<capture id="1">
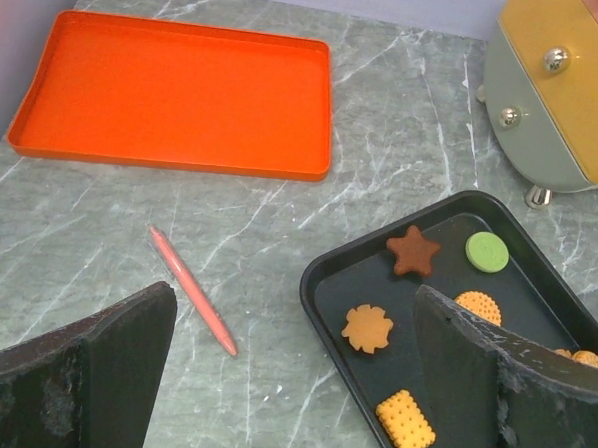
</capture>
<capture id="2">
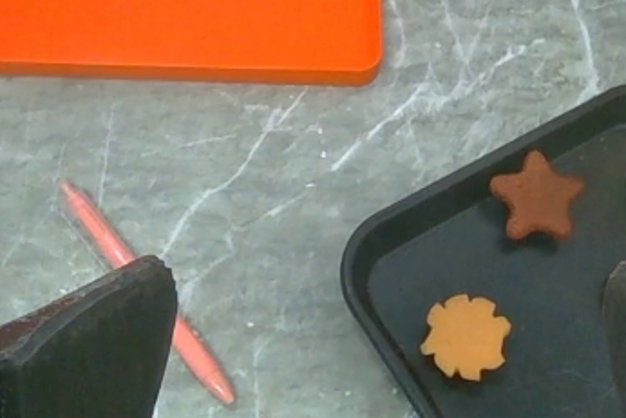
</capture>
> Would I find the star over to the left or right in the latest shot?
right
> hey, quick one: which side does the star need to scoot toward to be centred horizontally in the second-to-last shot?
left
